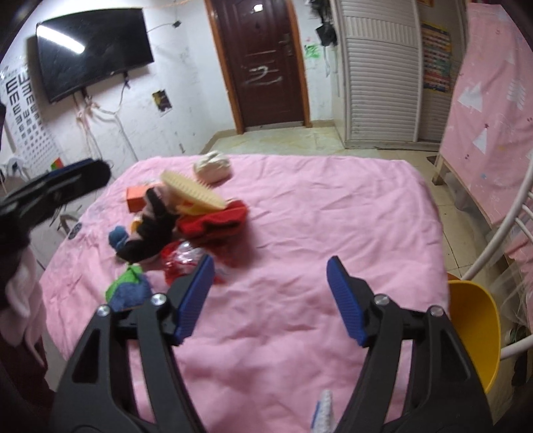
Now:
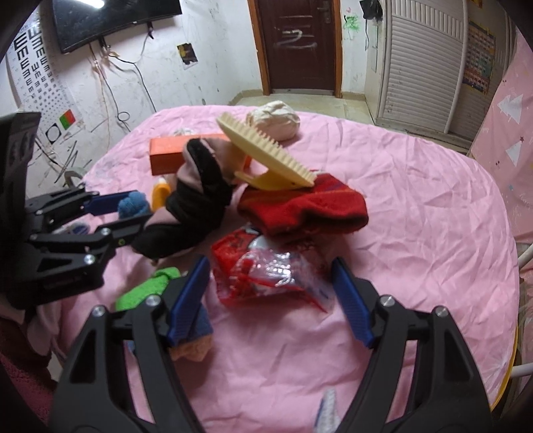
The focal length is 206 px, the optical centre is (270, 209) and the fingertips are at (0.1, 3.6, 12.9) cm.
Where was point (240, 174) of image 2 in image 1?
[180, 207]
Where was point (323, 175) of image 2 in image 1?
[235, 201]
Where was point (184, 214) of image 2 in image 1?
[146, 234]
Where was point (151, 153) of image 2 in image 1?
[127, 198]
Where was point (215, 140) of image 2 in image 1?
[162, 187]
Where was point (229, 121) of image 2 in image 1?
[166, 175]
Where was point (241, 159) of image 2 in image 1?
[179, 198]
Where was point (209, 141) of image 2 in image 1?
[159, 188]
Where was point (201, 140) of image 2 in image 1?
[154, 188]
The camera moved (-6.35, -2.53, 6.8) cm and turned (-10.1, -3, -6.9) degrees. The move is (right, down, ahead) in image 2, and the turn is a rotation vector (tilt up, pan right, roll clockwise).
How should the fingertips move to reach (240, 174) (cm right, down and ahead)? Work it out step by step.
Same point in image 1: (180, 207)
Lens distortion: too large to triangulate
Depth: about 13.8 cm
Right of the camera = (x - centre x) * depth / focal length = (240 - 270) * 13.8 / 206 = -2.0 cm
Down from the camera = (y - centre y) * depth / focal length = (174 - 209) * 13.8 / 206 = -2.3 cm
From the fingertips = (right, down, depth) - fingertips = (-2.0, -2.3, 13.8) - (0.1, 3.6, 12.9) = (-2.1, -5.9, 0.9) cm
Between the fingers? no
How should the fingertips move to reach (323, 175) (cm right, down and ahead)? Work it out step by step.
Same point in image 1: (235, 201)
Lens distortion: small
Corrected for the turn = (235, 201) rotated by (10.1, 3, 6.9) degrees = (249, 161)
Shift in x = 249 - 323 = -74 px
Pixels from centre = 249 - 270 = -21 px
Depth = (focal length * move right - pixels from centre * move ahead) / shift = (206 * (-6.35) - (-21) * 6.8) / (-74) = (-1308.1 - (-142.8)) / (-74) = -1165.3 / (-74) = 15.7 cm
Right of the camera: about 4.3 cm
Down from the camera: about -2.8 cm
From the fingertips = (right, down, depth) - fingertips = (4.3, -2.8, 15.7) - (0.1, 3.6, 12.9) = (4.2, -6.4, 2.8) cm
Between the fingers? no
